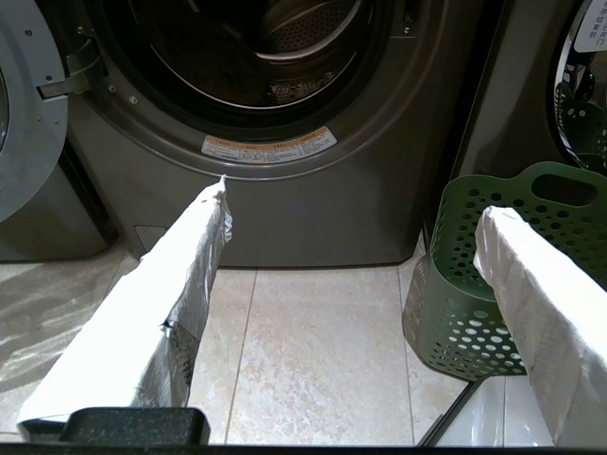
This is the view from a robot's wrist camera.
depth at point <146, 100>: 70 cm
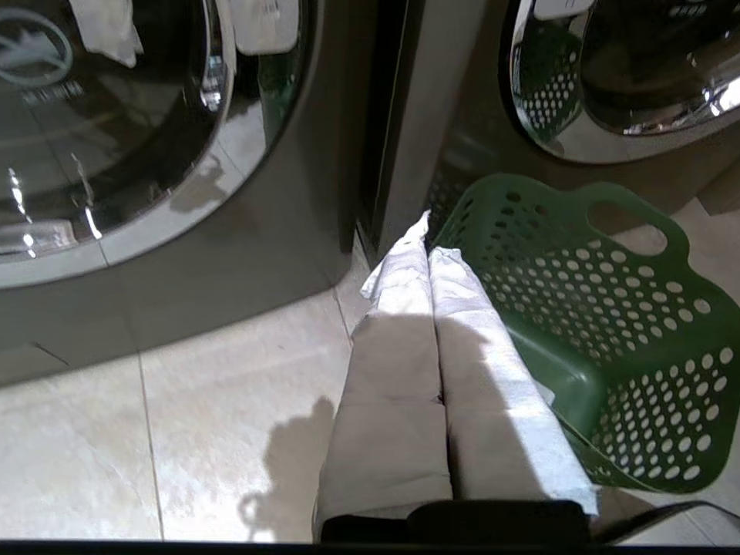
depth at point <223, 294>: 75 cm
